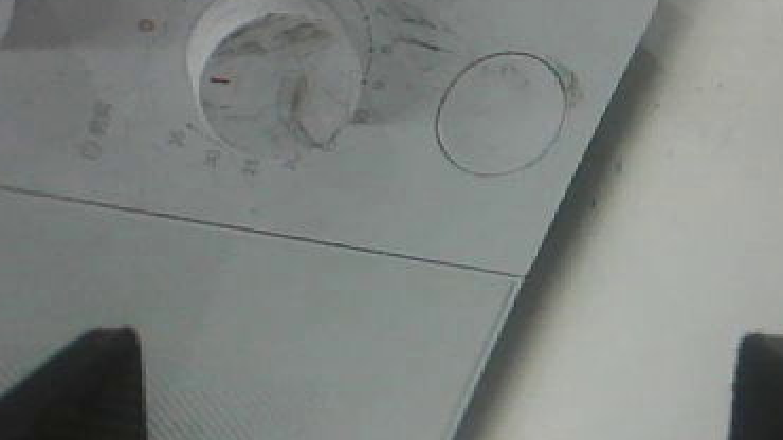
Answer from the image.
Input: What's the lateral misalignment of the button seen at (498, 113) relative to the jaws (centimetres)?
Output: Right: 1.8 cm.
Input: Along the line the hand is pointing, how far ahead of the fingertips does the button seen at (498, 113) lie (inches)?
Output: 6.1 in.
